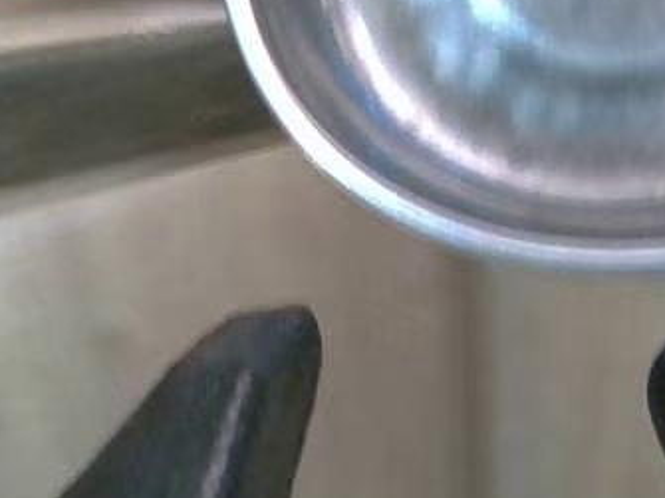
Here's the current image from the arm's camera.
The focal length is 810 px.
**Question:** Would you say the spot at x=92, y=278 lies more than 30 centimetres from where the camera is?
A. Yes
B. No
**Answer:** A. Yes

